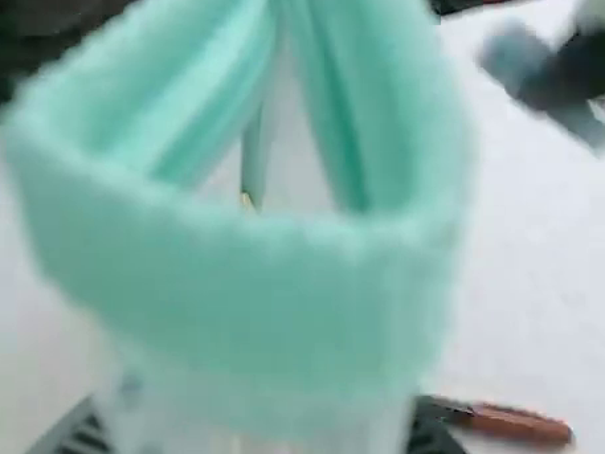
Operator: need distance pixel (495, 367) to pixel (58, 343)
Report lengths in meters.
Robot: around 0.221 meters
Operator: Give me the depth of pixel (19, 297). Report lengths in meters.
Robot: around 0.337 meters
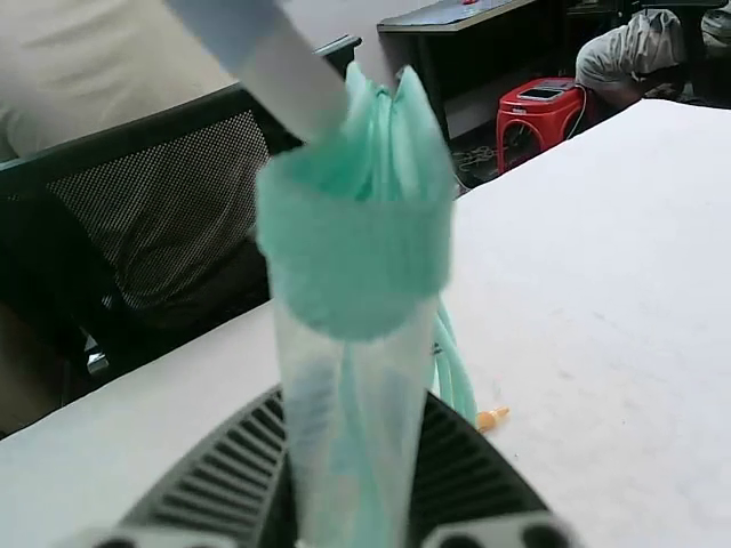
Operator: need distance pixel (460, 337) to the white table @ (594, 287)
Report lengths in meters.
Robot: around 0.126 meters
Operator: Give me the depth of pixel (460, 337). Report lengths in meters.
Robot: around 0.446 meters
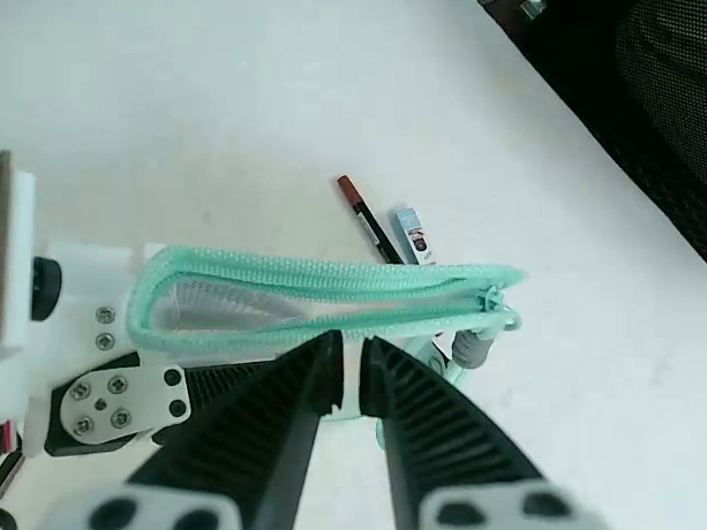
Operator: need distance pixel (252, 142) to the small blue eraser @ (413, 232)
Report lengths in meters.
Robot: around 0.140 meters
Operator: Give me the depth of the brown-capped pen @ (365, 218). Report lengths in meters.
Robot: around 0.387 meters
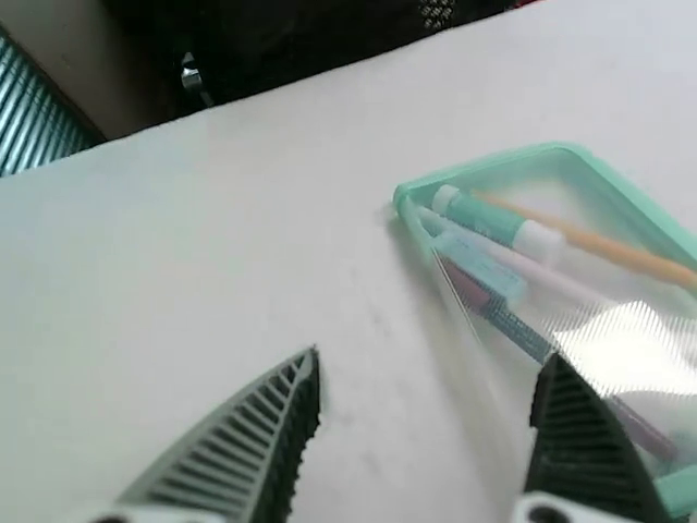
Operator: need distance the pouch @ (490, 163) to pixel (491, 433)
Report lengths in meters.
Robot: around 0.182 meters
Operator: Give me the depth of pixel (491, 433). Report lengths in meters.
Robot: around 0.235 meters
